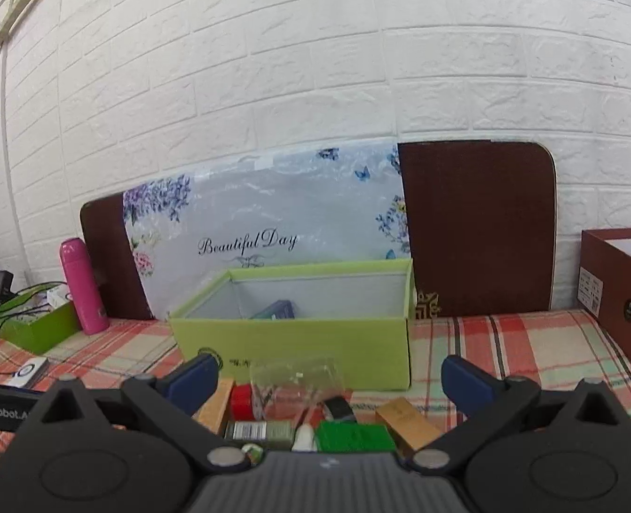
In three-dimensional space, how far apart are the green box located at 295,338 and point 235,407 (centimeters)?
9.1
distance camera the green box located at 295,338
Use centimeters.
34.2
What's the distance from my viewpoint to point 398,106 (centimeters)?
43.0
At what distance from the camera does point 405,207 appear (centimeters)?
44.5
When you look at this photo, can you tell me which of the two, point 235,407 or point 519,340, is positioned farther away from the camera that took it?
point 519,340
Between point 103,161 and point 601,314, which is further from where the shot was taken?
point 103,161
